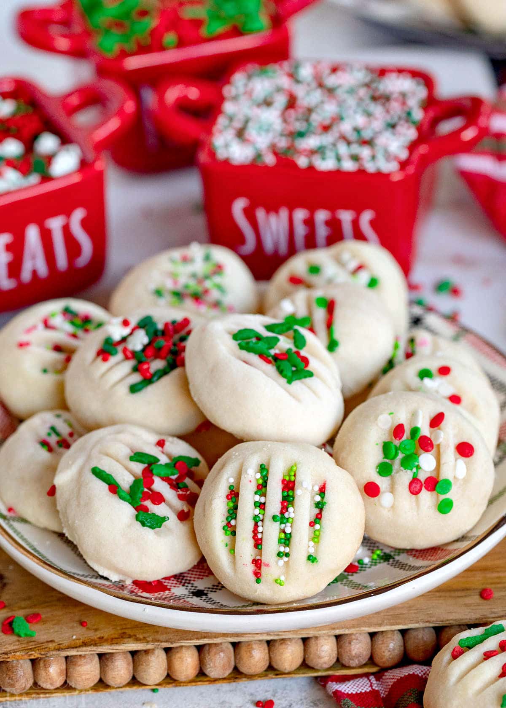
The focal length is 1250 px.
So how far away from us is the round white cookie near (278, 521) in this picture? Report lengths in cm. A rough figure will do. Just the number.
33
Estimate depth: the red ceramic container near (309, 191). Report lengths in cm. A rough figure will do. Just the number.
45
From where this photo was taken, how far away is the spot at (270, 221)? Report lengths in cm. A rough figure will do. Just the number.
46
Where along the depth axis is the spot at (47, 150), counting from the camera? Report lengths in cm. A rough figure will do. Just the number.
45
